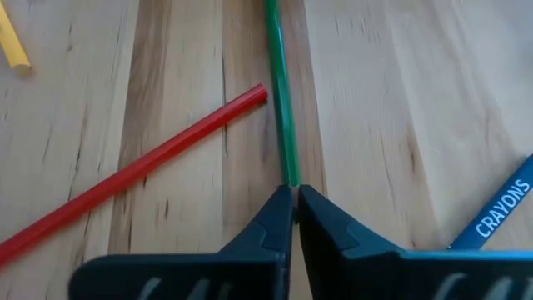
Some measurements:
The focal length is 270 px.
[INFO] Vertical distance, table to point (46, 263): 0.0 cm
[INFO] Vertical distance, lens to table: 11.2 cm
